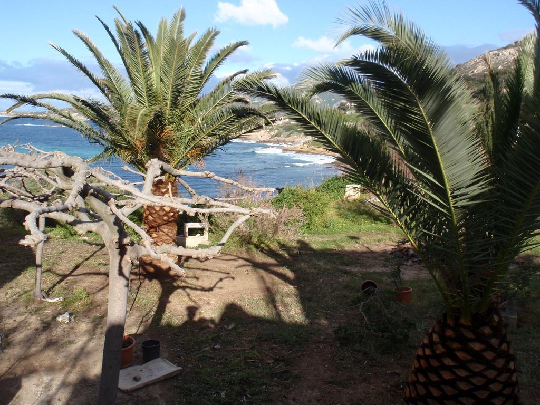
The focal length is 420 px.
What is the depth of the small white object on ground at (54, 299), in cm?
725.4
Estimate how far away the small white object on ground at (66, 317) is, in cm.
666.4
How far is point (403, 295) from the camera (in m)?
7.410
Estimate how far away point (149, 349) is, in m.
5.480
